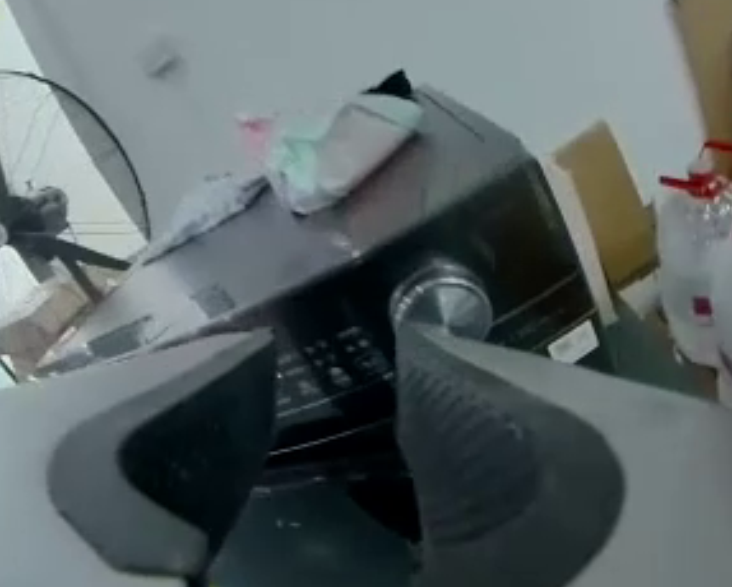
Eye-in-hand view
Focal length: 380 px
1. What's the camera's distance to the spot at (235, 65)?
89.8 centimeters
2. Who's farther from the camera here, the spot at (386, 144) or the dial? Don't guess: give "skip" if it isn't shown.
The spot at (386, 144)
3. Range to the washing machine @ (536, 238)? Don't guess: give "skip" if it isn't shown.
26.5 centimeters
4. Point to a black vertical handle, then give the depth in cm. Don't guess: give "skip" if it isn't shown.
skip
